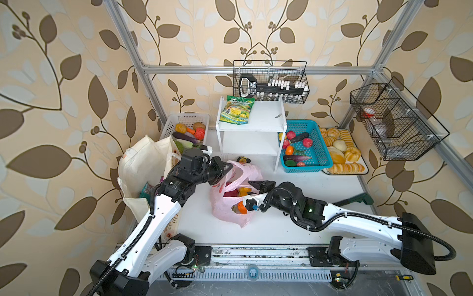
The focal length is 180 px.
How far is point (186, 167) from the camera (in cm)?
53.4
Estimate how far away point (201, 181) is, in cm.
59.9
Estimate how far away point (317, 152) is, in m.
1.04
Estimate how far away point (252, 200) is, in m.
0.60
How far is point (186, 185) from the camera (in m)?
0.51
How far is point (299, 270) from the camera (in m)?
0.72
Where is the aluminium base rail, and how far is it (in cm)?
(227, 263), 73.9 cm
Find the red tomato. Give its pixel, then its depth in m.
(199, 133), 1.091 m
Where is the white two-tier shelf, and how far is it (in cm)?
(258, 138), 96.2 cm
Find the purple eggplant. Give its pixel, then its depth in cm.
(177, 135), 113.6 cm
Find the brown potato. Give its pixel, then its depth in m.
(179, 128), 1.139 m
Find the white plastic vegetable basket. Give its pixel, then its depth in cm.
(168, 129), 111.5 cm
